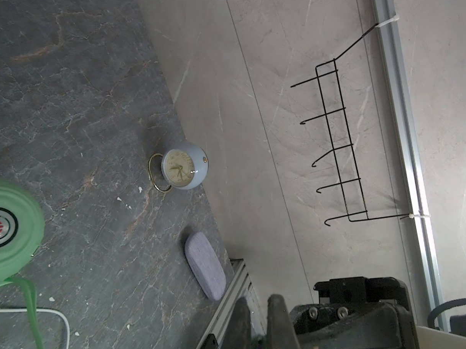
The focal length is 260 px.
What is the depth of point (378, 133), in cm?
54.4
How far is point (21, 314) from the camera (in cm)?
28.7
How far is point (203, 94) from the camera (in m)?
0.647
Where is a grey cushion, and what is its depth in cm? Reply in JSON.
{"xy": [200, 254], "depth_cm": 53.9}
